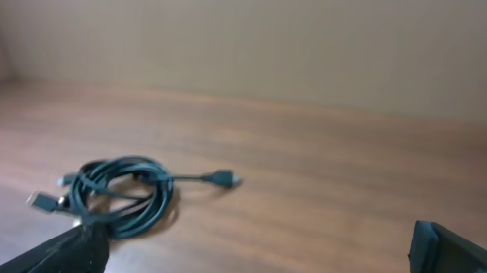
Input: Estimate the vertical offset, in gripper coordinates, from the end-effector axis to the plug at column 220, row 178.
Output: down by 17.0 centimetres
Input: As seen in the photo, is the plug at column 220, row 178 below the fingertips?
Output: no
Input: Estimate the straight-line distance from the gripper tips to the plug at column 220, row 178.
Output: ~32.6 centimetres
